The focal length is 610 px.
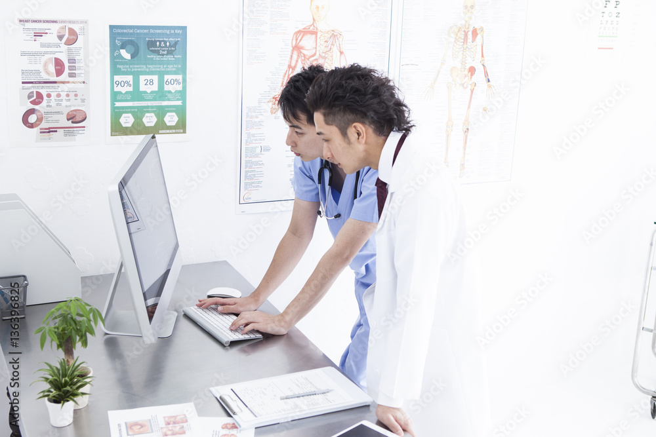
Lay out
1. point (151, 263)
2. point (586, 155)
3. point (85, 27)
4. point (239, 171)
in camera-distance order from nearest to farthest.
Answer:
1. point (151, 263)
2. point (85, 27)
3. point (239, 171)
4. point (586, 155)

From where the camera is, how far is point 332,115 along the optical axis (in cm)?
160

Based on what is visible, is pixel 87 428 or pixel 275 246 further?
pixel 275 246

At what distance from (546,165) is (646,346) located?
1.19 metres

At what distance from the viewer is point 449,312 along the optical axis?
1582 mm

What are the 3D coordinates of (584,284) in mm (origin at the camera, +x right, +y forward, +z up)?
(1390, 3307, -359)

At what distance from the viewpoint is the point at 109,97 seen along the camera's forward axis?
2.05 m

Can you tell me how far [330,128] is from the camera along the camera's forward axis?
161 cm

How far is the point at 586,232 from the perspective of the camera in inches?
127

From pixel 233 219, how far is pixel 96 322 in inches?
41.4

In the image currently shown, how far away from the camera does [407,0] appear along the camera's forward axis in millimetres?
2518

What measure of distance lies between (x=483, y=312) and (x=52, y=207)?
2083 millimetres

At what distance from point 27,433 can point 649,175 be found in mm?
3157

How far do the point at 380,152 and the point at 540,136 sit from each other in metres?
1.66

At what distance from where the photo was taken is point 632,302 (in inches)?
133

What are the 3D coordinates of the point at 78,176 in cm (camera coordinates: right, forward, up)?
(-85, 207, 14)

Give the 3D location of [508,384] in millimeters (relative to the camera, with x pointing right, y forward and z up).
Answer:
(961, 3242, -886)

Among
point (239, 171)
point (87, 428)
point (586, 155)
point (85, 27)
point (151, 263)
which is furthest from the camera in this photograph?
point (586, 155)

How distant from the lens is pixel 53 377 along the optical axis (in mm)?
1264

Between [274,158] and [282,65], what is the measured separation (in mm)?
357

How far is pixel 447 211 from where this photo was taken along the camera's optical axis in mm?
1475

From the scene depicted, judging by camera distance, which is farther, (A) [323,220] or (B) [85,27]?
(A) [323,220]

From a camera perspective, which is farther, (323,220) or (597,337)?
(597,337)
